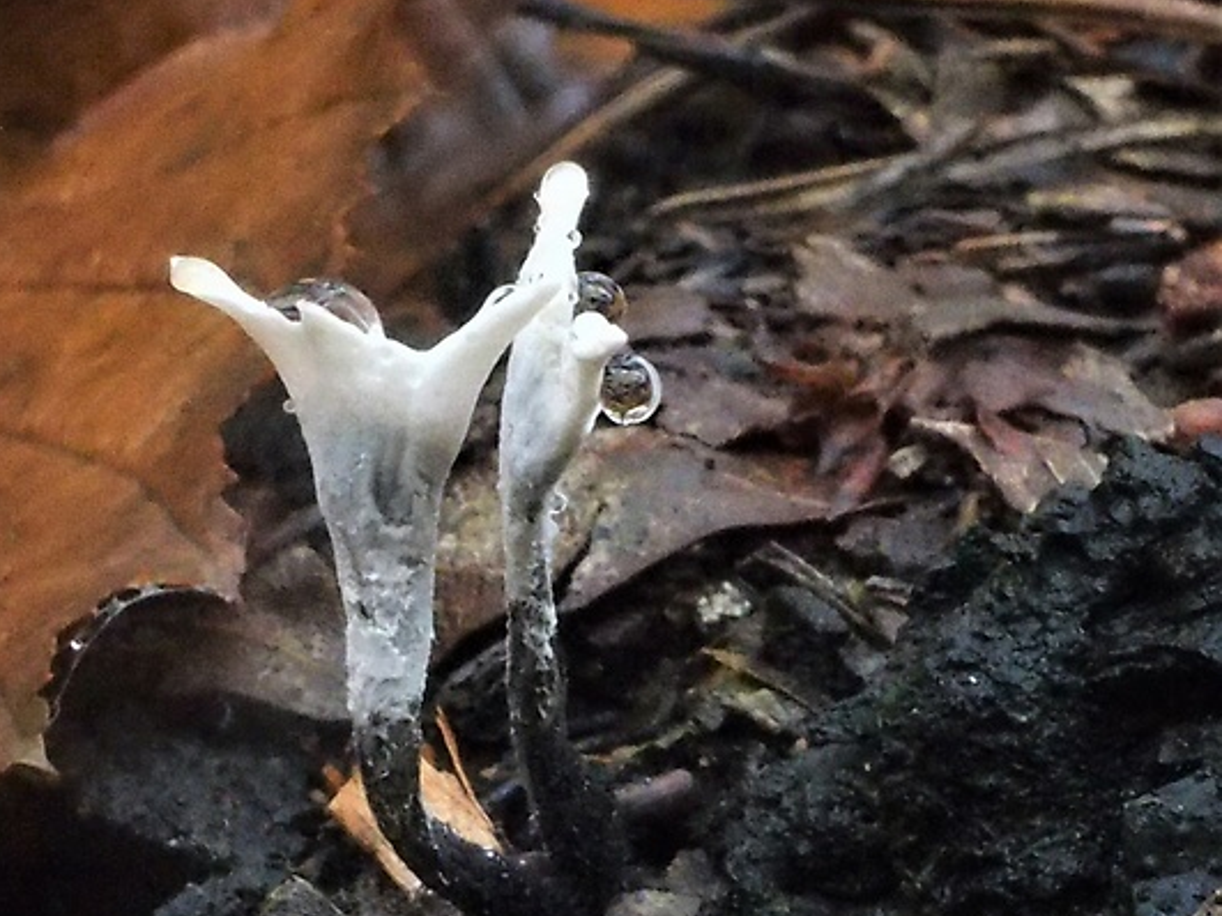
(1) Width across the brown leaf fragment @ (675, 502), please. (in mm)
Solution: 7 mm wide.
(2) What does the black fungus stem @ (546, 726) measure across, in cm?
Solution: I'd put it at 0.2 cm.
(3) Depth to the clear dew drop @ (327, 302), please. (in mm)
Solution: The depth is 108 mm.
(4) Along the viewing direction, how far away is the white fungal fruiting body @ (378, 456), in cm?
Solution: Around 10.6 cm.
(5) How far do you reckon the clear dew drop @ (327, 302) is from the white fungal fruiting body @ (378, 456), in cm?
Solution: About 0.7 cm.
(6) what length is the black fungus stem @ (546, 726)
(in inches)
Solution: I'd say 0.6 in.
